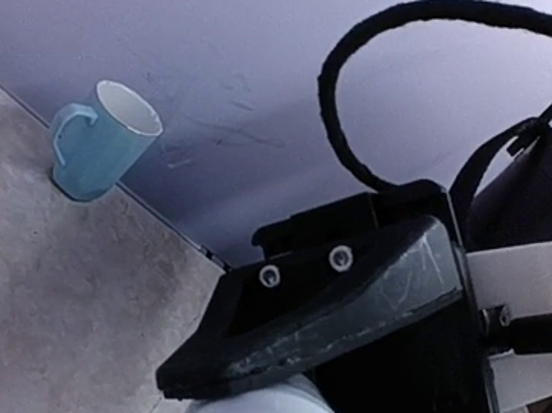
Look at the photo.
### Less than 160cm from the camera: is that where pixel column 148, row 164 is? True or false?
true

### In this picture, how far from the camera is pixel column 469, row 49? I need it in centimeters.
61.6cm

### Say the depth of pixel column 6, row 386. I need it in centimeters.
33.2cm

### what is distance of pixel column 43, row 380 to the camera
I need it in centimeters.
35.9cm

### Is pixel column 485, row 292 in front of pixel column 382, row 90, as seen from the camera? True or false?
true

